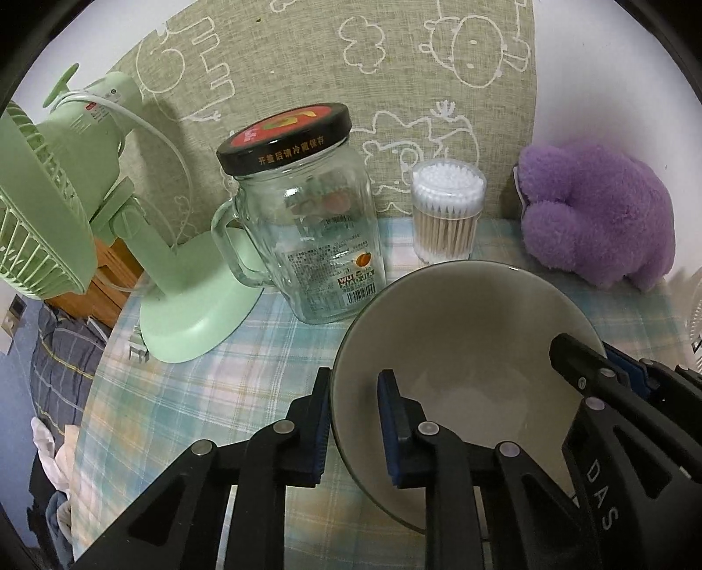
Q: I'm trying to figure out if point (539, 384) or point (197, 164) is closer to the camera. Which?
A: Point (539, 384)
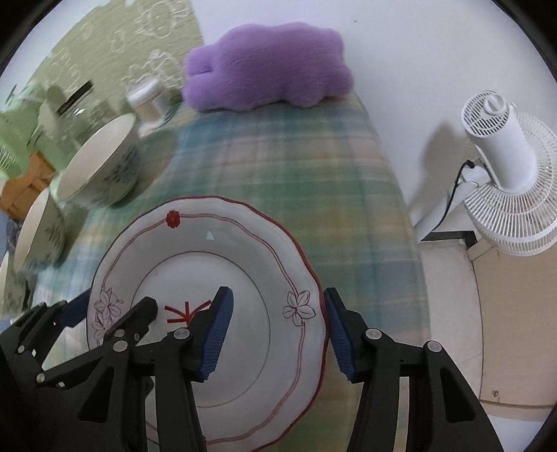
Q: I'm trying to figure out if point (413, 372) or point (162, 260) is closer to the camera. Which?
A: Point (413, 372)
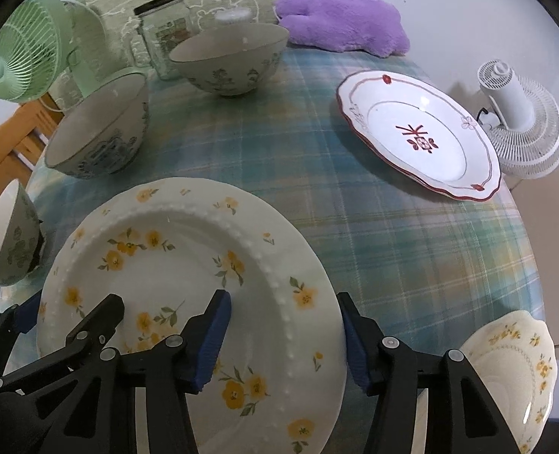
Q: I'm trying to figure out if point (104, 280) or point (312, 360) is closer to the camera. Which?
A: Point (312, 360)
